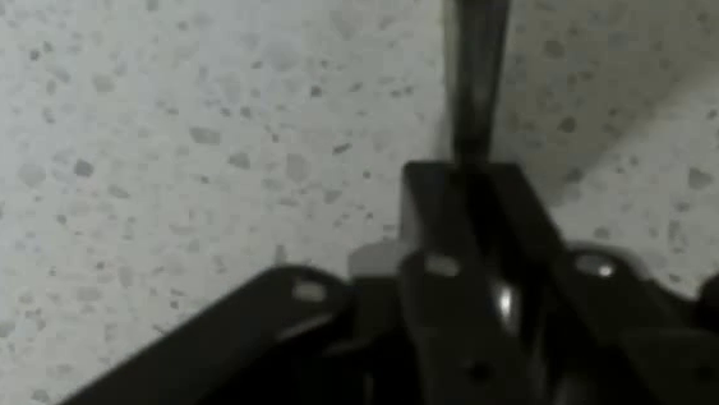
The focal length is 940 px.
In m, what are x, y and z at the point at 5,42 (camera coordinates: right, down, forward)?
(-0.062, -0.028, 0.159)

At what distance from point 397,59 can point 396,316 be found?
0.058 meters

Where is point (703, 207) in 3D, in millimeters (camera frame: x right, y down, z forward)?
(65, 1, 186)

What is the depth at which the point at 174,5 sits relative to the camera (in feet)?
0.523

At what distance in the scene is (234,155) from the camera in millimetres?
172

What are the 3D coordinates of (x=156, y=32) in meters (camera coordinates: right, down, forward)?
(-0.036, -0.030, 0.161)

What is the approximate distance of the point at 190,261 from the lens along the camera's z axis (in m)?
0.179

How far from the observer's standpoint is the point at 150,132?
168 millimetres

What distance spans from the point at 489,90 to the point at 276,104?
38 millimetres

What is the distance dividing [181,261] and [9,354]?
0.131 ft

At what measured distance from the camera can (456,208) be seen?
15.0 centimetres

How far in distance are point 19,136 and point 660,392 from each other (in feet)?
0.387

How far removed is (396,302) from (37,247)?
80mm

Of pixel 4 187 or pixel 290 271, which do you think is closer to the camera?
pixel 290 271

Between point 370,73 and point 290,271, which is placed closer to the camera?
point 290,271

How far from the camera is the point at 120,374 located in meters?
0.103

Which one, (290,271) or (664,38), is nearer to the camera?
(290,271)

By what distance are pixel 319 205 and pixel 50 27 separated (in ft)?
0.193

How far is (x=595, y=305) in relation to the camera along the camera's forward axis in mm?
122

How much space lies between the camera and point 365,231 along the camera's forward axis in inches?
7.10

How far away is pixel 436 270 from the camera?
128 mm
